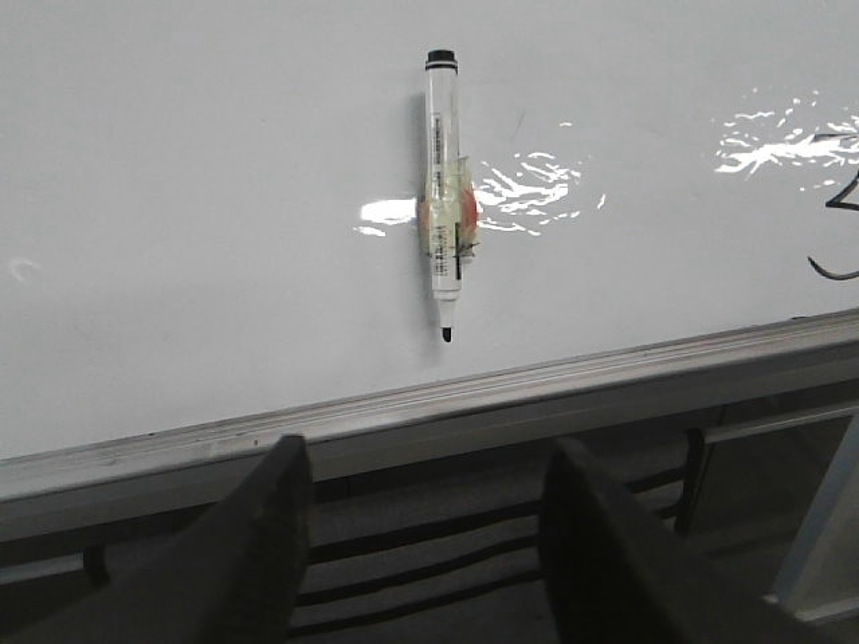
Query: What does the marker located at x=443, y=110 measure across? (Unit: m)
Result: 0.017 m
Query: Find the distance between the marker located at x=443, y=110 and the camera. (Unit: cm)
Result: 30.7 cm
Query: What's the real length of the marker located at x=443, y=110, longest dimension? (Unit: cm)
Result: 13.5 cm
